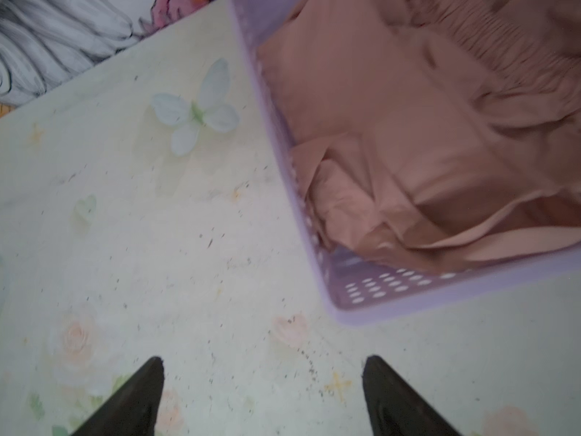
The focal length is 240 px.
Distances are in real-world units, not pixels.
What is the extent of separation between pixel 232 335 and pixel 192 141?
210mm

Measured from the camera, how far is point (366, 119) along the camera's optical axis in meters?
0.214

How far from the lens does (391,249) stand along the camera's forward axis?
0.653 ft

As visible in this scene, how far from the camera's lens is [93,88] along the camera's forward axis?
0.976 feet

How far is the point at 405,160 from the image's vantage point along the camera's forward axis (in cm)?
19.9

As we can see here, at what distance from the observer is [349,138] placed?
0.212 metres

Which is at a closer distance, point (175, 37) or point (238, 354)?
point (238, 354)

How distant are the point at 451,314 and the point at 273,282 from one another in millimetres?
163

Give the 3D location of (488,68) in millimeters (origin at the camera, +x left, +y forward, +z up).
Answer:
(-147, 206, 104)

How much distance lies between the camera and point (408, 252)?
0.195m

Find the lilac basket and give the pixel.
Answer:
[413,298]

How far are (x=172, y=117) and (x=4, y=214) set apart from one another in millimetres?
298

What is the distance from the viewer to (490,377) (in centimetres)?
22.5

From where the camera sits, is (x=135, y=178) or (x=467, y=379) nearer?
(x=467, y=379)

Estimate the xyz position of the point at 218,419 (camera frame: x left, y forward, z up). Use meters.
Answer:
(0.081, 0.255, -0.209)

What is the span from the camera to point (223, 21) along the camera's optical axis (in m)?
0.275

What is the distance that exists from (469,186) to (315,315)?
162 millimetres

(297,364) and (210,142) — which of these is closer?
(297,364)
